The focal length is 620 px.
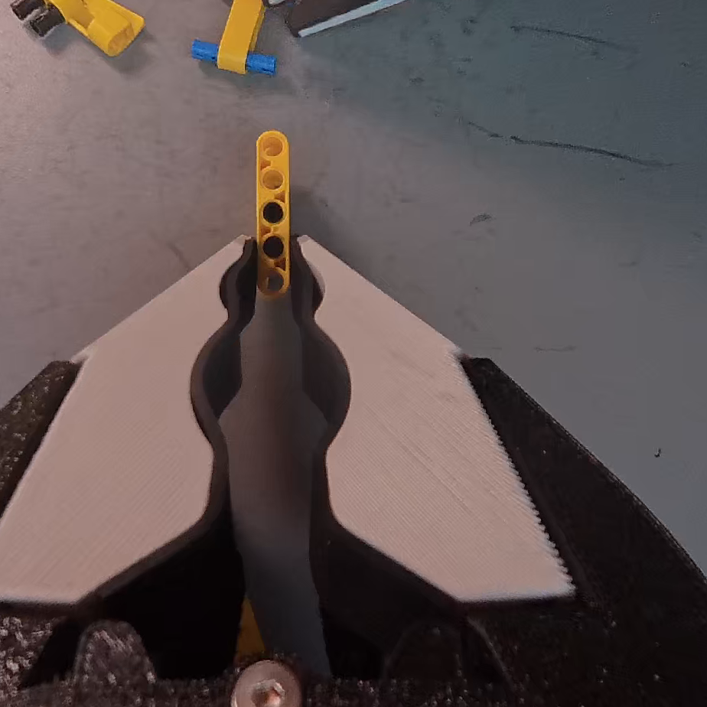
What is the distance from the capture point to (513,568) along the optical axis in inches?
2.81

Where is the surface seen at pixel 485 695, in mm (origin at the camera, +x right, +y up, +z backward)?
(10, -28, -56)

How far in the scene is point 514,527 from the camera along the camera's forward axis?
76 mm

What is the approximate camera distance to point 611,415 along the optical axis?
16.5 cm

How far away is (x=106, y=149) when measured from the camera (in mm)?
157

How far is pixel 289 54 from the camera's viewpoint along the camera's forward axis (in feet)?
0.560

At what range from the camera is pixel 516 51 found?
18.1 cm

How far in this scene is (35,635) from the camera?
0.059 meters

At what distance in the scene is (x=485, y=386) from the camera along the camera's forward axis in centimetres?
9.5

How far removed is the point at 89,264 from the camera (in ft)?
0.496
